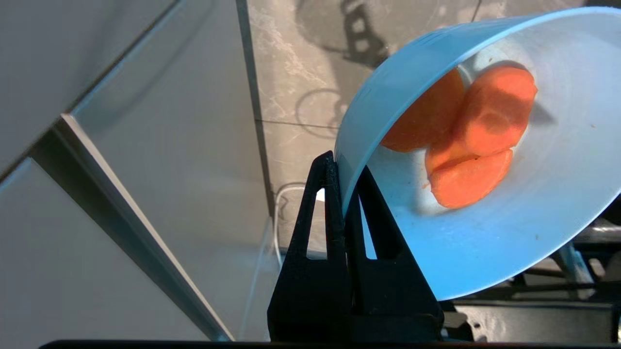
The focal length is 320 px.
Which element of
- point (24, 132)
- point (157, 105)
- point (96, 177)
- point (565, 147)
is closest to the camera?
point (565, 147)

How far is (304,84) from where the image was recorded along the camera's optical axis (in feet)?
2.097

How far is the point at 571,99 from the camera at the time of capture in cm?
12.2

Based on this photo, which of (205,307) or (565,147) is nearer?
(565,147)

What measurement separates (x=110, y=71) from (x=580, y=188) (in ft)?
0.926

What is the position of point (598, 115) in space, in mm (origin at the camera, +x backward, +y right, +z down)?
(-117, 108, -24)

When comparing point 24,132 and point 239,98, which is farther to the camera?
point 239,98

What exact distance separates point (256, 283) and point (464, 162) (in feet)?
2.263

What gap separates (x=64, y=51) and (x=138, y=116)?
7.3 cm

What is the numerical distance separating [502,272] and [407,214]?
0.049 m

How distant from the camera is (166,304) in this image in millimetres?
327

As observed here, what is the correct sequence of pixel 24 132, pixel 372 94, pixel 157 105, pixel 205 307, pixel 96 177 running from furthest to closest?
pixel 205 307 > pixel 157 105 > pixel 96 177 > pixel 24 132 > pixel 372 94

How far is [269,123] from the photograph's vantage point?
0.730 metres

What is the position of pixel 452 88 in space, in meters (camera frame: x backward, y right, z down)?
(-0.120, 0.054, -0.034)

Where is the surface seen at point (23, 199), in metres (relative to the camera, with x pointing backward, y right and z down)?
(-0.164, -0.153, 0.011)

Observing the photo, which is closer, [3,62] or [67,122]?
[3,62]

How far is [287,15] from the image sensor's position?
545 mm

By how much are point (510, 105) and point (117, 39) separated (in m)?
0.251

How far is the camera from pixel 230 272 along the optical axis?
54.4 centimetres

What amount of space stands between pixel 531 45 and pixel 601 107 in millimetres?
35

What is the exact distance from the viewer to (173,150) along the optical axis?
311 millimetres

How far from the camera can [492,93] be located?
0.123 metres

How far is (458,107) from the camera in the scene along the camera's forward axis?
0.415 feet
